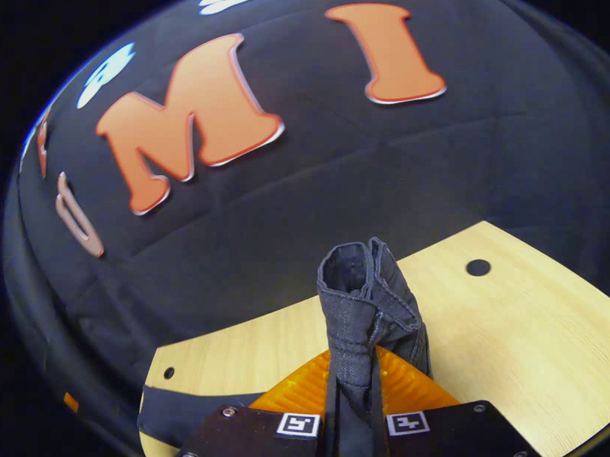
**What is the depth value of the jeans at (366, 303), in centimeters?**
11.2 centimeters

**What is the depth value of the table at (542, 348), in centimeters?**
14.8 centimeters

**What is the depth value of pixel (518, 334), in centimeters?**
19.3 centimeters

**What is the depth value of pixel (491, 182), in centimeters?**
41.8 centimeters

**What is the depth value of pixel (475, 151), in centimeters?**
38.9 centimeters

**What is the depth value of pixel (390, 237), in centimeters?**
48.0 centimeters

